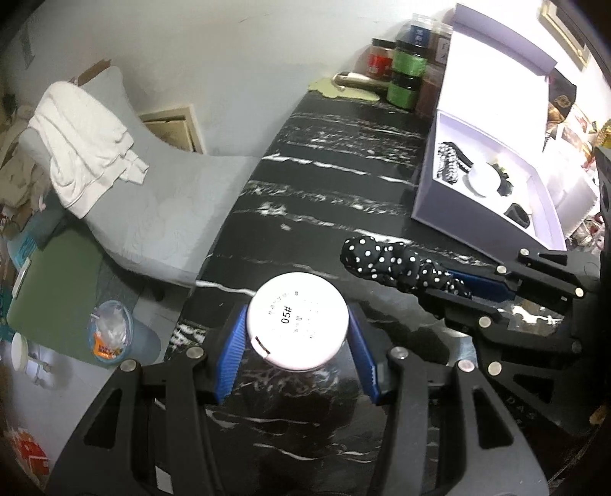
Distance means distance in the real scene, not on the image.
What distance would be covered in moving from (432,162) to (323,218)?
5.61 inches

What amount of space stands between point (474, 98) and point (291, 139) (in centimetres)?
33.1

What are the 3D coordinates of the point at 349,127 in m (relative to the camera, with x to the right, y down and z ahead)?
(0.087, -0.195, 0.348)

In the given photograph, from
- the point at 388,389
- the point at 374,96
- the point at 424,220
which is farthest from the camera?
the point at 374,96

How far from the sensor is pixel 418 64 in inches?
12.28

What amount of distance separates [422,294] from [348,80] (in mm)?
535

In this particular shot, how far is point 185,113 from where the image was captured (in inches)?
27.06

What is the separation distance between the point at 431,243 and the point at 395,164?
131 mm

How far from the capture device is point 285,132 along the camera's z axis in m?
0.337

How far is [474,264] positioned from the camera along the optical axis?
203 millimetres

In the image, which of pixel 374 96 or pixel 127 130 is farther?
pixel 127 130

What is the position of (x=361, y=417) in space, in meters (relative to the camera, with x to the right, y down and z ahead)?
(0.047, 0.128, 0.134)

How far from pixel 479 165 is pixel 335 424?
34.9cm

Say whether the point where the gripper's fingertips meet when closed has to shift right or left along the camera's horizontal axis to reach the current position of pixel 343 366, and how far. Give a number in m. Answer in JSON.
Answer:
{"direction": "right", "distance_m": 0.035}

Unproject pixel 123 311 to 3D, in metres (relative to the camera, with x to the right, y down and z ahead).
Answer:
(-0.628, 0.241, 0.647)

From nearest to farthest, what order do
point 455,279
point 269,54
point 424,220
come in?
point 455,279
point 424,220
point 269,54

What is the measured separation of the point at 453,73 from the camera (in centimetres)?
25.3

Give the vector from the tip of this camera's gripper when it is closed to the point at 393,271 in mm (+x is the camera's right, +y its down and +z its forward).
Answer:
(60, -18, 7)

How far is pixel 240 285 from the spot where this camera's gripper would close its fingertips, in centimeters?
8.5

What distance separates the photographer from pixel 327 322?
0.340ft

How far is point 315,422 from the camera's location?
0.134 m

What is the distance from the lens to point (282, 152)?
0.307m

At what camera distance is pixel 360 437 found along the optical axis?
0.410ft

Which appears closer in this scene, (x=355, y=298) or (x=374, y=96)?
(x=355, y=298)

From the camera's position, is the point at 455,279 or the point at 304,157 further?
the point at 304,157

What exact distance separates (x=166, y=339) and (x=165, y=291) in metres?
0.234

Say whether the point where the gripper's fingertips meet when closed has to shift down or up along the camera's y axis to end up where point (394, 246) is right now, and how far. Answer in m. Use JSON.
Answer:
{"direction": "up", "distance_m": 0.034}
